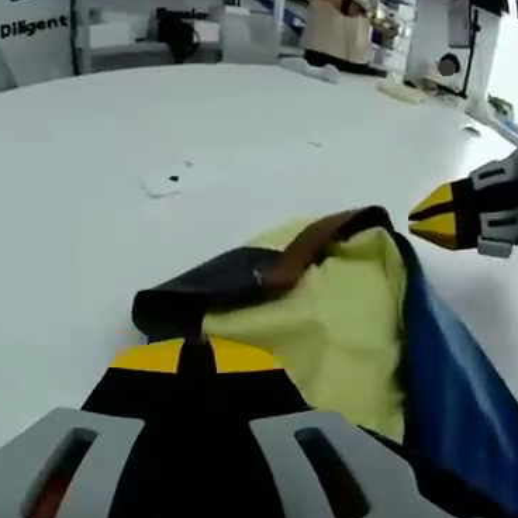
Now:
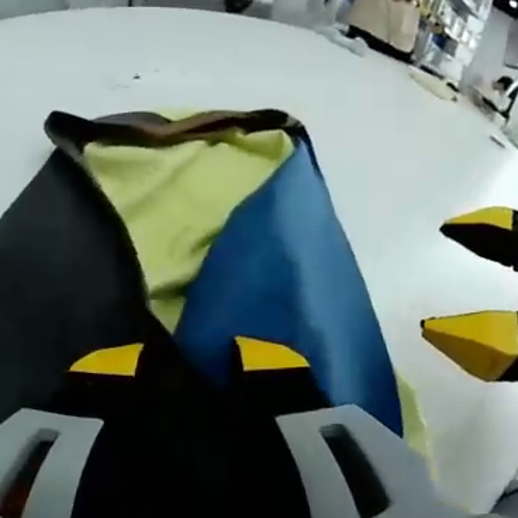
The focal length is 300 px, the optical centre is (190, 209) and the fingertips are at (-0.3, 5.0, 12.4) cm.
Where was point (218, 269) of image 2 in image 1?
[431, 408]
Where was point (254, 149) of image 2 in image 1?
[359, 256]
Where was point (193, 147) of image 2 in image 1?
[309, 276]
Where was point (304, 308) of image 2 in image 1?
[480, 405]
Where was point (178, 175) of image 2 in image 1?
[318, 323]
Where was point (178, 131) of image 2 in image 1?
[299, 270]
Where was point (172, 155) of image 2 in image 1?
[300, 298]
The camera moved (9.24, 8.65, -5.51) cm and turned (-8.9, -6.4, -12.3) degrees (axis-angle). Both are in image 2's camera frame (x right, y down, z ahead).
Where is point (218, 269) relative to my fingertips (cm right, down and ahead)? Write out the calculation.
In image 1: (431, 408)
Lens distortion: too large to triangulate
Estimated depth ≈ 14.1 cm
Right of the camera = (x − centre x) × depth / focal length = (218 − 190) × 14.1 / 300 = 1.3 cm
Down from the camera = (y − centre y) × depth / focal length = (269 − 209) × 14.1 / 300 = 2.8 cm
From the fingertips = (right, down, depth) − fingertips = (1.3, 2.8, 14.1) − (-0.3, 5.0, 12.4) = (1.6, -2.2, 1.7) cm
Would closing now pinch that exact spot? no
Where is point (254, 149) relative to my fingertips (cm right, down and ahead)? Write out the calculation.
In image 1: (359, 256)
Lens distortion: too large to triangulate
Estimated depth ≈ 25.3 cm
Right of the camera ≈ 5.6 cm
Down from the camera ≈ -5.2 cm
From the fingertips = (right, down, depth) − fingertips = (5.6, -5.2, 25.3) − (-0.3, 5.0, 12.4) = (5.9, -10.2, 12.9) cm
Would closing now pinch that exact spot? no
